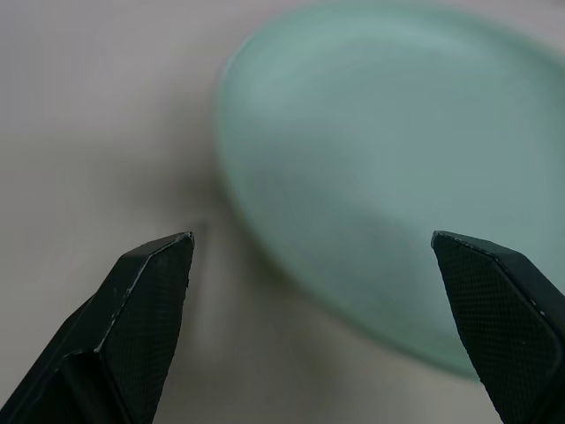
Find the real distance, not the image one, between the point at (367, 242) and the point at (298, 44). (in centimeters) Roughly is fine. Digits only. 11
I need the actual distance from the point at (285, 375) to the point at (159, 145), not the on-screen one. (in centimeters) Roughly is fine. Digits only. 9
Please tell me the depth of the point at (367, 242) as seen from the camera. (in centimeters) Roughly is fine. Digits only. 12
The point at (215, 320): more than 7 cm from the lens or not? Yes.
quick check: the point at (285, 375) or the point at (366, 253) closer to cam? point at (285, 375)
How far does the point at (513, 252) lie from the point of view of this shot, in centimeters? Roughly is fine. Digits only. 8
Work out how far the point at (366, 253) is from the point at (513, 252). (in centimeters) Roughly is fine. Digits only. 5
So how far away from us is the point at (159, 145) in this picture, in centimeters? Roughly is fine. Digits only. 13
